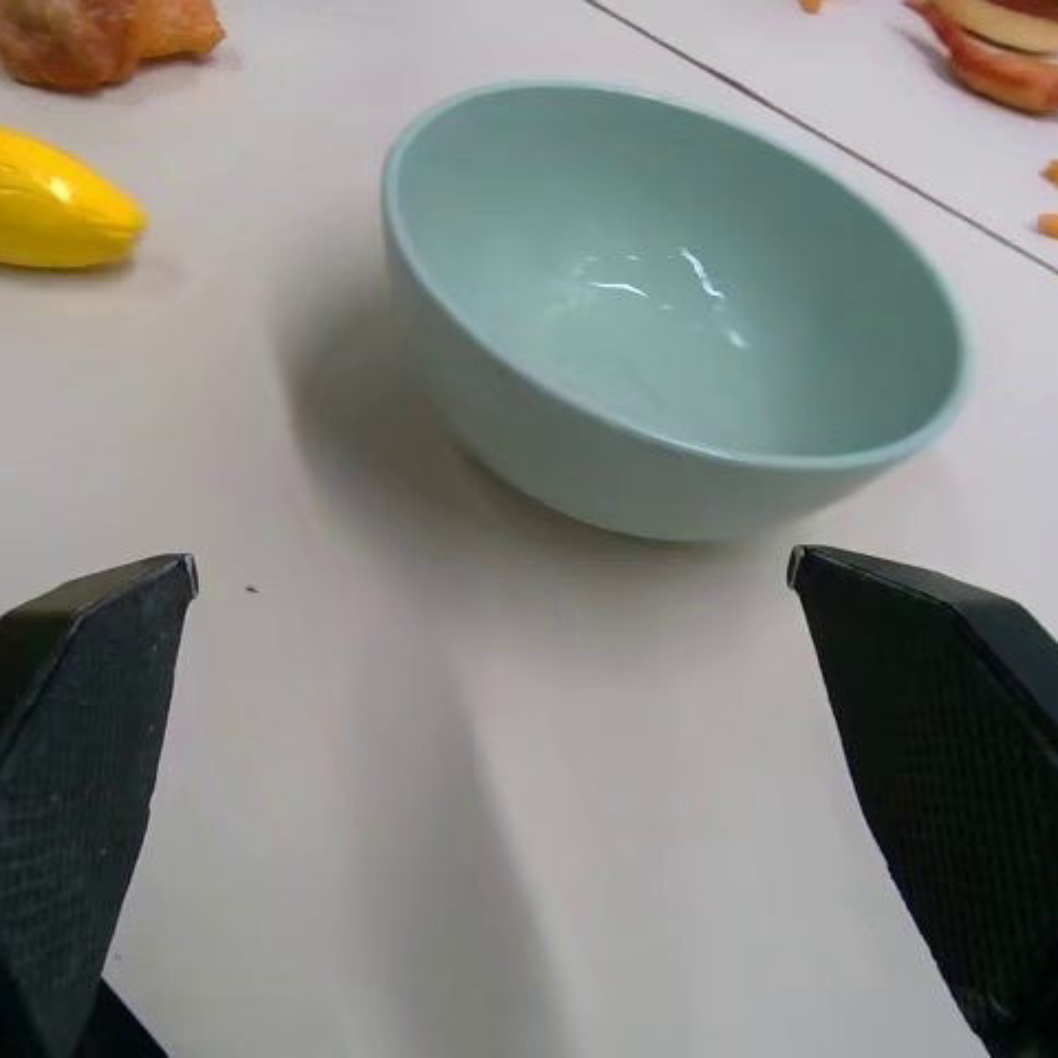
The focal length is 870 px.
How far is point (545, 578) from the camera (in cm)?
20.0
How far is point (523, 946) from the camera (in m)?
0.150
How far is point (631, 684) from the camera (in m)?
0.187
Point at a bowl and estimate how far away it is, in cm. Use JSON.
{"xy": [671, 298], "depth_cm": 24.6}
